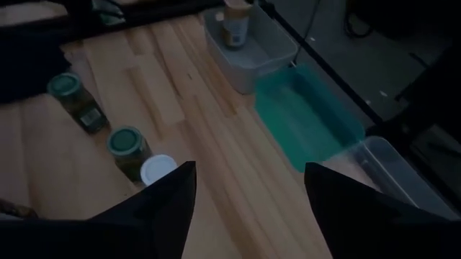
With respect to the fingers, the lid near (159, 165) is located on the left.
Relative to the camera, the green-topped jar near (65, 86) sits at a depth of 34 cm.
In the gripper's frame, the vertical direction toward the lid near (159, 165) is down.
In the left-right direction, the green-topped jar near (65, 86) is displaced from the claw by 26 cm left.
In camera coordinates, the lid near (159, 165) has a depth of 29 cm.
